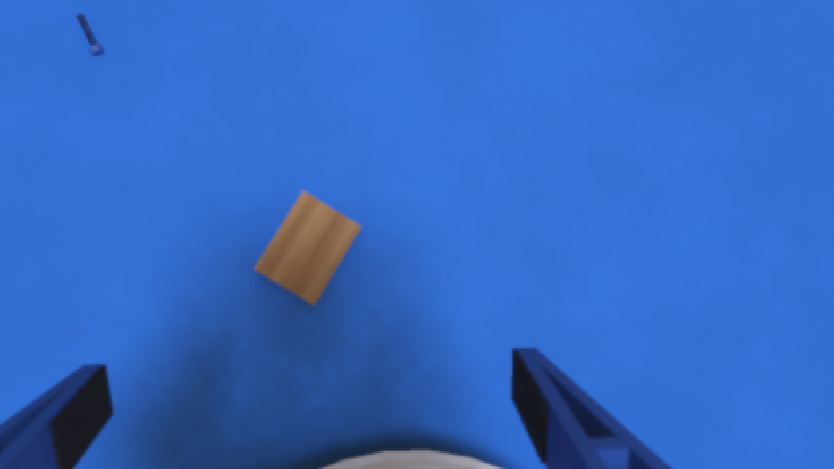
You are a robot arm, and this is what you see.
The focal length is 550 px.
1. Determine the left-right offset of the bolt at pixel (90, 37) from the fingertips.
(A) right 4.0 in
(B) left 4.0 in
B
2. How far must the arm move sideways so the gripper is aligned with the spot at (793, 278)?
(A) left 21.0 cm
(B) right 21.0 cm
B
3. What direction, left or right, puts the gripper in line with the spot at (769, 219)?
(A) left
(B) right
B
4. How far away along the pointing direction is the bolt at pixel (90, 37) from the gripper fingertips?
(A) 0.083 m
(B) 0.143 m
B
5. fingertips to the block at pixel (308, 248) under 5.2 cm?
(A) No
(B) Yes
A
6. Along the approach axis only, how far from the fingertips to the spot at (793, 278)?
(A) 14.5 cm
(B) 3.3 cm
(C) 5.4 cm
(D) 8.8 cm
A
